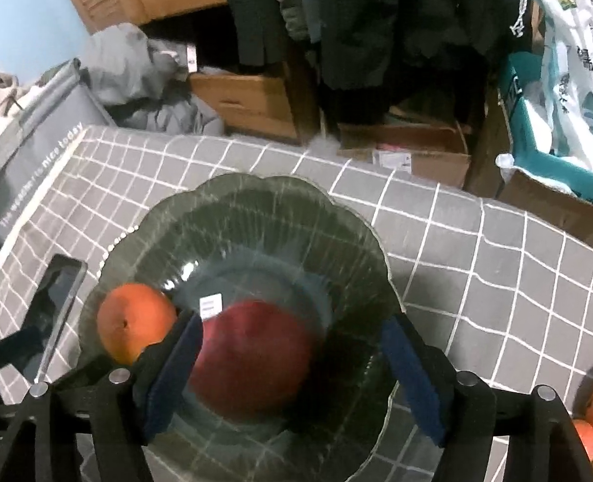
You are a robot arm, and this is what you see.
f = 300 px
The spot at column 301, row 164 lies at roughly 26.3 centimetres from the camera.
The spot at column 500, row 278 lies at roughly 17.3 centimetres from the camera.
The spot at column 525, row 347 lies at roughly 15.0 centimetres from the camera.
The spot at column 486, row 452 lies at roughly 4.2 centimetres from the camera.
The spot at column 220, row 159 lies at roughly 29.1 centimetres from the camera.
